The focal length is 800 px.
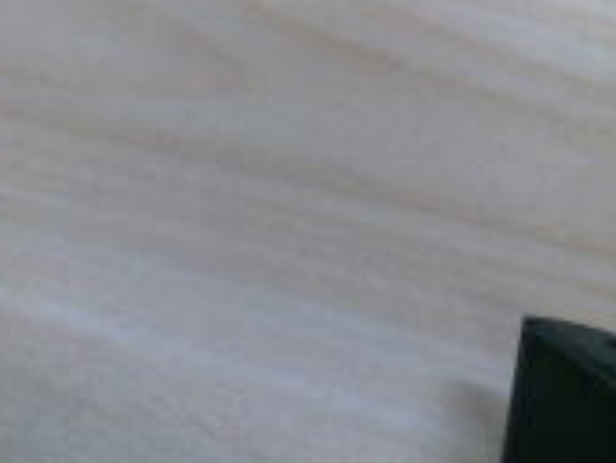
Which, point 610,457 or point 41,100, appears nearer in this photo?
point 610,457

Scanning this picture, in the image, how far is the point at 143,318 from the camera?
0.378 feet

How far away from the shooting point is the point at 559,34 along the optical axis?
0.148 meters

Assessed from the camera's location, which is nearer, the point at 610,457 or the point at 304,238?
the point at 610,457

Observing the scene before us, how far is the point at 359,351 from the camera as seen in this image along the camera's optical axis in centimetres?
11.7

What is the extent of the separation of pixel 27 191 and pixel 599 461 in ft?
0.290

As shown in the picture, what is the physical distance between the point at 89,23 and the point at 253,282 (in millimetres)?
58

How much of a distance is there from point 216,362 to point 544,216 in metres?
0.055

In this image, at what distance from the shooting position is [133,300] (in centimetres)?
11.6

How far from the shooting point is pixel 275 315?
11.8 cm

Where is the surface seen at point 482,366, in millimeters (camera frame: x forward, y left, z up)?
(119, -24, -19)

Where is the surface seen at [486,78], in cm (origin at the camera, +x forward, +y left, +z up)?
(14.3, -2.8, 2.5)

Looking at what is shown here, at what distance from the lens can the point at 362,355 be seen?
11.7 centimetres

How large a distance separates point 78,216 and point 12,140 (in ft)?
0.062

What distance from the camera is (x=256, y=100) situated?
136mm

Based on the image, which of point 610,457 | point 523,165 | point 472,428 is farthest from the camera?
point 523,165

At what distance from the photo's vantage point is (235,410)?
4.36 inches

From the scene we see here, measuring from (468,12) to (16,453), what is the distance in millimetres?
106

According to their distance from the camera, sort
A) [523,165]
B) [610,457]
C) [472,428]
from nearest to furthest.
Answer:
1. [610,457]
2. [472,428]
3. [523,165]

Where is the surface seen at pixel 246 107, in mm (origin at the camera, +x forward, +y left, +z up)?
(135, 11, 20)

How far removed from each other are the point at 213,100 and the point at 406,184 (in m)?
0.034

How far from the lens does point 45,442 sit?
0.343 ft

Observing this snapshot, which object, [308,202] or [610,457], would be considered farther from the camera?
[308,202]
